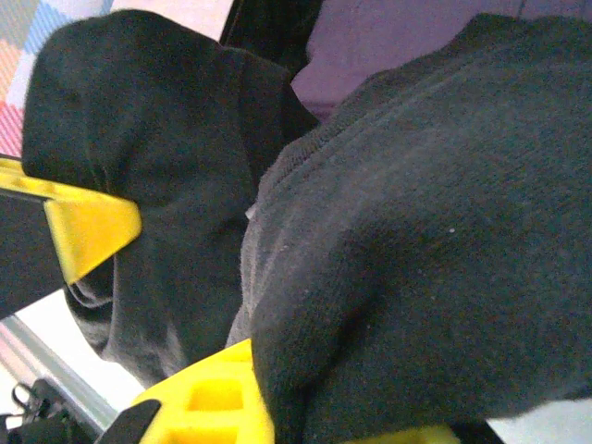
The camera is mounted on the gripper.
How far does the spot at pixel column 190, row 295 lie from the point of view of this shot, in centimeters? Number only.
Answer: 17
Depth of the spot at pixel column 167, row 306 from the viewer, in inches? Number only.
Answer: 7
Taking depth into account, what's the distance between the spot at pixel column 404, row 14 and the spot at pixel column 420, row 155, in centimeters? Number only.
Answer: 28
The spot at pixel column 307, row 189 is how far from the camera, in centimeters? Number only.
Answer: 8
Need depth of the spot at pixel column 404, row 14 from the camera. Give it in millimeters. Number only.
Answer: 285
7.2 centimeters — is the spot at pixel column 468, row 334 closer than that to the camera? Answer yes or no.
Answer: Yes.
